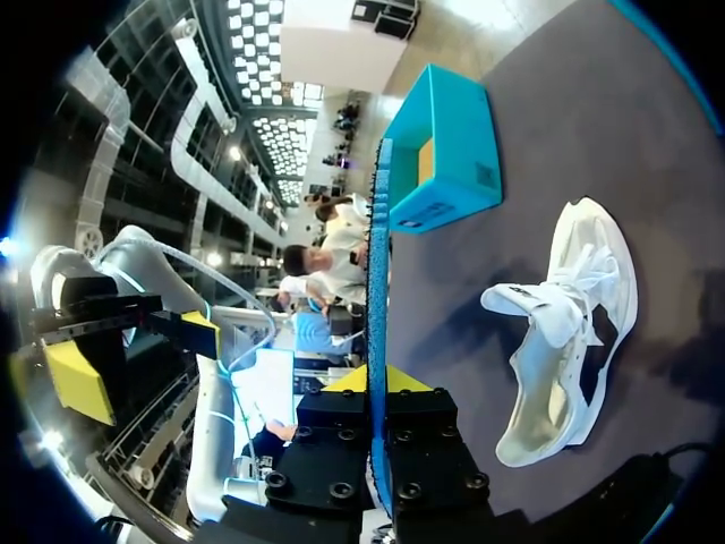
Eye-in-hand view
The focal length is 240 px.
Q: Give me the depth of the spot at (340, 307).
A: 2.748 m.
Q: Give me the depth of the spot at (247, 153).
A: 6.235 m.
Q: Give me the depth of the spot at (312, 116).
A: 5.881 m.
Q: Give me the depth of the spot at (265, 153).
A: 6.508 m.
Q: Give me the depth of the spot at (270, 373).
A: 1.651 m.
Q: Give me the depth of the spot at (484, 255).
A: 0.409 m.
